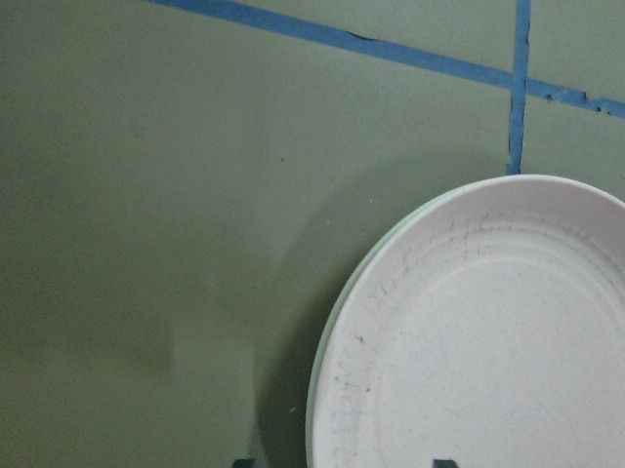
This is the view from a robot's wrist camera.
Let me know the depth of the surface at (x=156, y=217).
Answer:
20.5 centimeters, roughly.
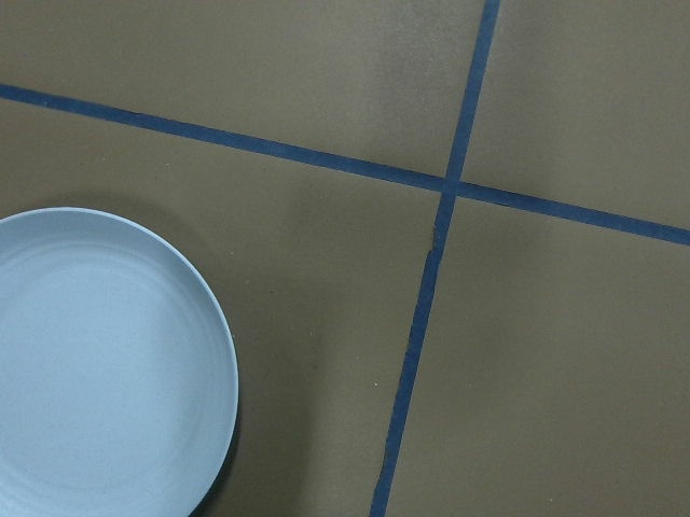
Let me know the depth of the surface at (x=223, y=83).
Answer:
34.4 centimeters, roughly.
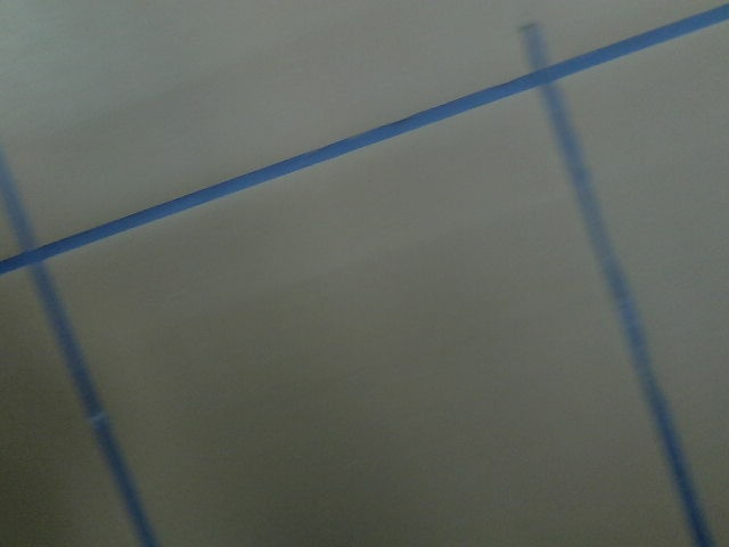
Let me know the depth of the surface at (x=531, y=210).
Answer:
36.0 centimeters, roughly.
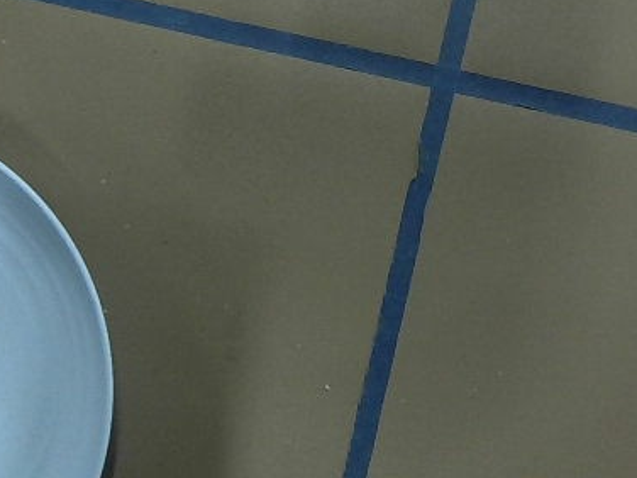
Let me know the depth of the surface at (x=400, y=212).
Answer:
33.9 centimeters, roughly.
